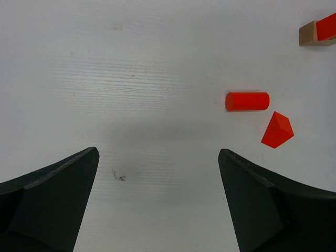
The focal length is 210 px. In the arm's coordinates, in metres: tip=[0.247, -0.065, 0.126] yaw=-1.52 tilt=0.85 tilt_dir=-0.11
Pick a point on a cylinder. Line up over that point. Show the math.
Cylinder: pixel (247, 101)
Where the gripper would land: (145, 138)
Error right in the image ~ 0.125 m
Error up in the image ~ 0.048 m
Image right, in the arm's axes = (cos(yaw), sin(yaw)) = (cos(-1.52), sin(-1.52)) = (0.051, -0.999)
Image up, in the arm's axes = (-sin(yaw), cos(yaw)) = (0.999, 0.051)
Move = error right * image right + error up * image up = 0.125 * (0.051, -0.999) + 0.048 * (0.999, 0.051) = (0.054, -0.122) m
Target = tip + move = (0.247, -0.065) + (0.054, -0.122) = (0.301, -0.187) m
Length of the move = sqrt(0.054**2 + (-0.122)**2) = 0.133 m
Lined up already (within 0.02 m)? 0.133 >= 0.02, so no
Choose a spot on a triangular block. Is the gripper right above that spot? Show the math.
Triangular block: pixel (276, 130)
Where the gripper would land: (145, 138)
Error right in the image ~ 0.170 m
Error up in the image ~ 0.009 m
Image right, in the arm's axes = (cos(yaw), sin(yaw)) = (cos(-1.52), sin(-1.52)) = (0.051, -0.999)
Image up, in the arm's axes = (-sin(yaw), cos(yaw)) = (0.999, 0.051)
Move = error right * image right + error up * image up = 0.170 * (0.051, -0.999) + 0.009 * (0.999, 0.051) = (0.018, -0.169) m
Target = tip + move = (0.247, -0.065) + (0.018, -0.169) = (0.265, -0.234) m
Length of the move = sqrt(0.018**2 + (-0.169)**2) = 0.170 m
Lined up (within 0.02 m)? 0.170 >= 0.02, so no
